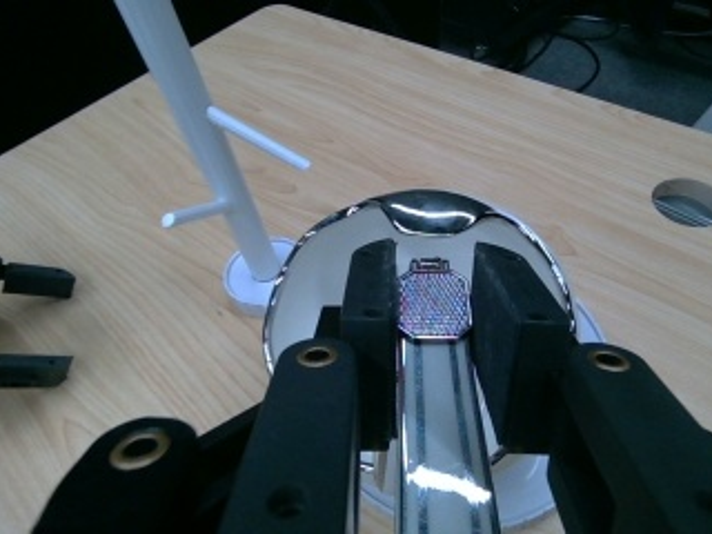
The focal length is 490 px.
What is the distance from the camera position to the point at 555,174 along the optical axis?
36.4 cm

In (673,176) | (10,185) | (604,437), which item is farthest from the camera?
(10,185)

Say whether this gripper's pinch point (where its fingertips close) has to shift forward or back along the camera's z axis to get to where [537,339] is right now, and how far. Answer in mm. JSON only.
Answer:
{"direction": "back", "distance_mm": 38}

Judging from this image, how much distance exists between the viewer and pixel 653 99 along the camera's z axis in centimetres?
138.4

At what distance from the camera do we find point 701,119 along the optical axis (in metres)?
1.27

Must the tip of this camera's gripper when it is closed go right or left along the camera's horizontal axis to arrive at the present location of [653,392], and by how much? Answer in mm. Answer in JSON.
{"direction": "right", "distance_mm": 22}

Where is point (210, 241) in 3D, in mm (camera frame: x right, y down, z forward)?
(-110, -19, 379)

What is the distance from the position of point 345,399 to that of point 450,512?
24 mm

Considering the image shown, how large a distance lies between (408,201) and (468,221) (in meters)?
0.03

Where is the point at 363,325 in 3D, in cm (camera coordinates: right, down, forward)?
(0.1, 0.9, 7.8)

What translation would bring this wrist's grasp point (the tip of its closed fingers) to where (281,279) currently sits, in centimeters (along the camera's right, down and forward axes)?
(-5.1, -0.1, 11.3)

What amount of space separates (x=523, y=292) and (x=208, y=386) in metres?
0.26

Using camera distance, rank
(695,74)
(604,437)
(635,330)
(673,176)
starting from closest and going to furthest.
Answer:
(604,437) < (635,330) < (673,176) < (695,74)

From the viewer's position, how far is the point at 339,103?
1.536 ft

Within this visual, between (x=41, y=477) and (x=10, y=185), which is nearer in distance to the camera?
(x=41, y=477)

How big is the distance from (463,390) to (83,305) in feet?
1.14

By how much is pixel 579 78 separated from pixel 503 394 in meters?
1.70

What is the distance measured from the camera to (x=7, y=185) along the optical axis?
0.47 metres

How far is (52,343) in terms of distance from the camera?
1.125ft

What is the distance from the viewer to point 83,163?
0.47 meters

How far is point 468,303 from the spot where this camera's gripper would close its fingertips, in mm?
9

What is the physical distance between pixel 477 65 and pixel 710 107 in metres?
1.23

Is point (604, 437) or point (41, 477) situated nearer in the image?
point (604, 437)

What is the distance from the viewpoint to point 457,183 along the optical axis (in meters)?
0.38

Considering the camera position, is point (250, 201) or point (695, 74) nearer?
point (250, 201)

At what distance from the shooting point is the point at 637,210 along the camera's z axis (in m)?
0.33

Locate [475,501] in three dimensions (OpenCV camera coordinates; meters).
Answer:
(0.018, 0.034, 0.070)
